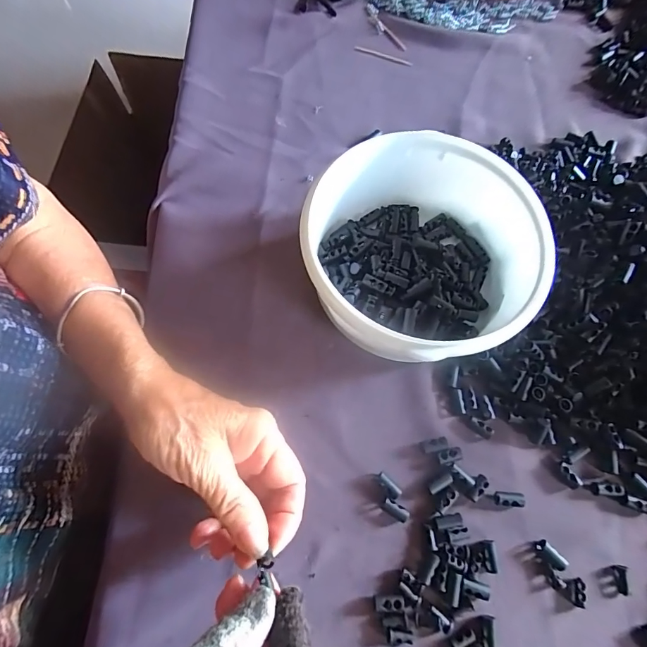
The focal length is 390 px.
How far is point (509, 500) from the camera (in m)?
0.267
